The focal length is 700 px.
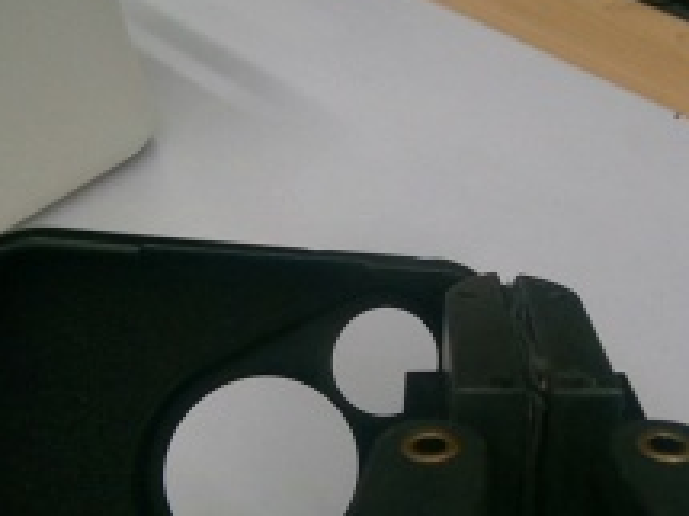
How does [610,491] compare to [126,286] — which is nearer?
[610,491]

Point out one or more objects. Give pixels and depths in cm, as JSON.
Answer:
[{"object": "case", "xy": [72, 389], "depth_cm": 10.6}]

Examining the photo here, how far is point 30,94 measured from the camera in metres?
0.229

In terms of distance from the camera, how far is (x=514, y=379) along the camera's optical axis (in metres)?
0.078

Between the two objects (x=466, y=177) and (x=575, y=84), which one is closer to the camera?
(x=466, y=177)

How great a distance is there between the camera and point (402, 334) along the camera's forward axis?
21.7 cm

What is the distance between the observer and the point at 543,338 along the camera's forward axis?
86 millimetres

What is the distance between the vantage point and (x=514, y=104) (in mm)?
286

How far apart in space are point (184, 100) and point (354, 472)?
0.582 ft

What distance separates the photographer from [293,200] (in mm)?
260

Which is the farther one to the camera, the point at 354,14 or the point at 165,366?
the point at 354,14

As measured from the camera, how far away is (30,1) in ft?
0.700

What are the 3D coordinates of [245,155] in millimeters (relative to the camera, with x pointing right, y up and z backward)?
(-36, 39, -277)

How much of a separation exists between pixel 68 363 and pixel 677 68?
31.4 cm

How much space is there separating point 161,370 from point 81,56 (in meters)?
0.159

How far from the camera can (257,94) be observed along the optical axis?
0.300 meters

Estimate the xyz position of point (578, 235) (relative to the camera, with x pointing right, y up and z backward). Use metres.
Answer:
(0.083, 0.008, -0.238)
